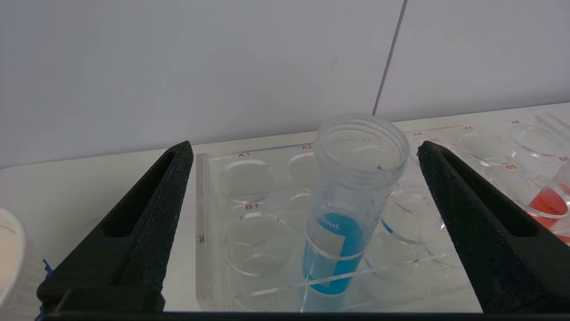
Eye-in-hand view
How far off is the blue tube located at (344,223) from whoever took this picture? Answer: 4.2 in
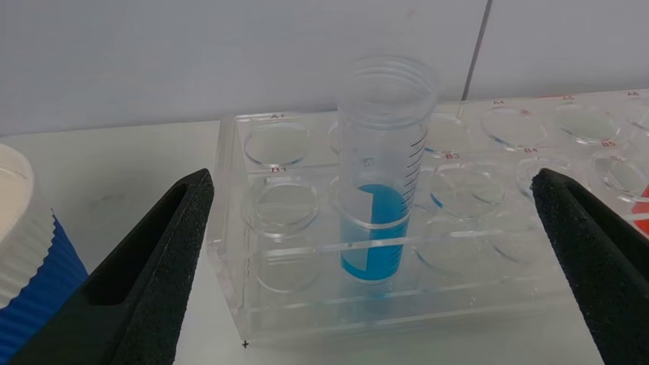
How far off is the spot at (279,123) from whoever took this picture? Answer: 7.6 in
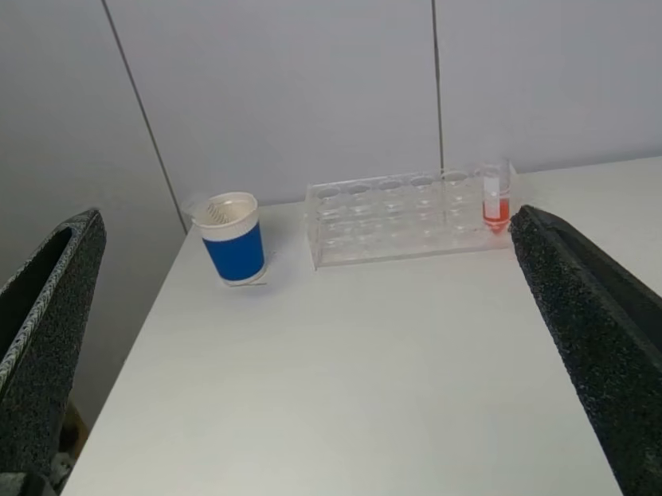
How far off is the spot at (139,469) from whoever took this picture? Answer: 16.7 in
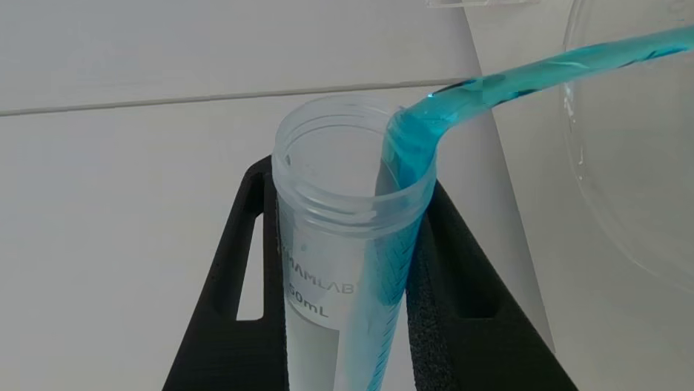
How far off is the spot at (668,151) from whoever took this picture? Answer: 5.1 in
